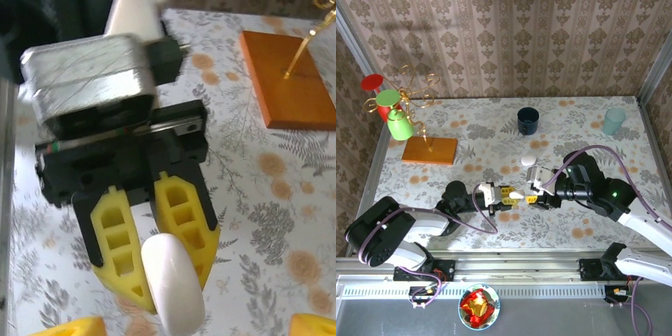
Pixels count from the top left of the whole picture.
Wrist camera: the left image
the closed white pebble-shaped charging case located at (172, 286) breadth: 22 mm
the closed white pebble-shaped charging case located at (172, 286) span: 48 mm
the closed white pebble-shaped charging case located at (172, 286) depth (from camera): 145 mm
